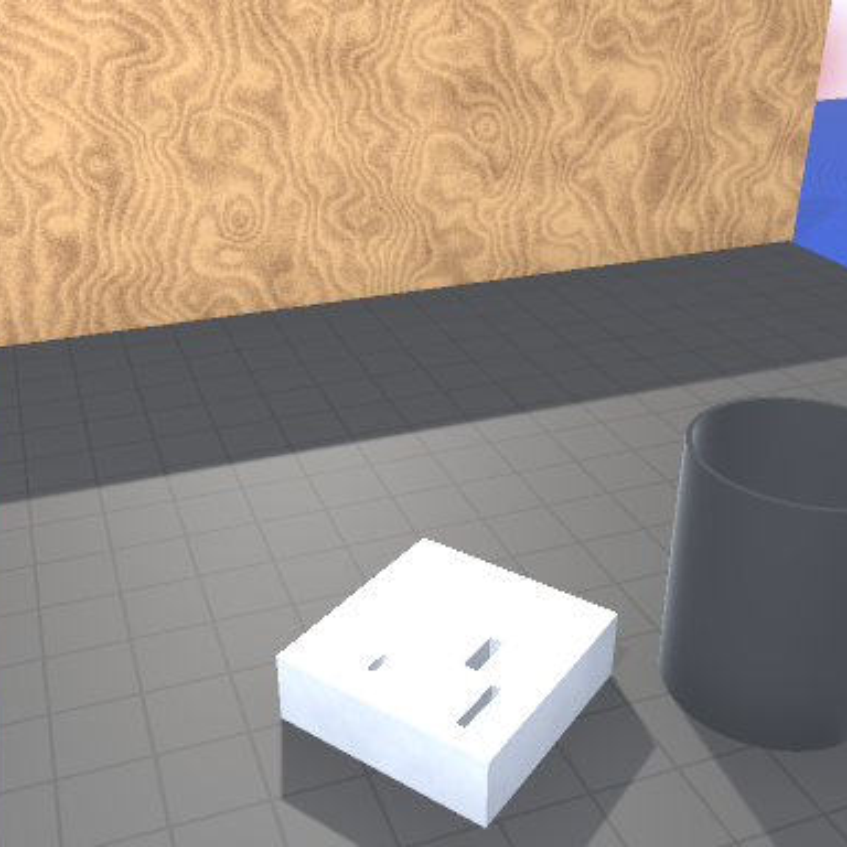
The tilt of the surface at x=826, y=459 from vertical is 0 deg.
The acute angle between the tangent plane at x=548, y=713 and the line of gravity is 1 deg.
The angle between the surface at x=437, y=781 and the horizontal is 90 deg.
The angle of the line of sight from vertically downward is 62 deg.
